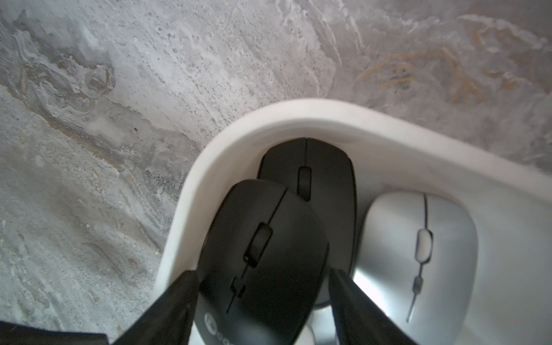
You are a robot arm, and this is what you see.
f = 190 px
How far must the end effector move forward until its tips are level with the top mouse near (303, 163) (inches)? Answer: about 1.3 in
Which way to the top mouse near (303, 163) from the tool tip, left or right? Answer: right
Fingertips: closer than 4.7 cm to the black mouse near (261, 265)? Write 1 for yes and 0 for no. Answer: 1
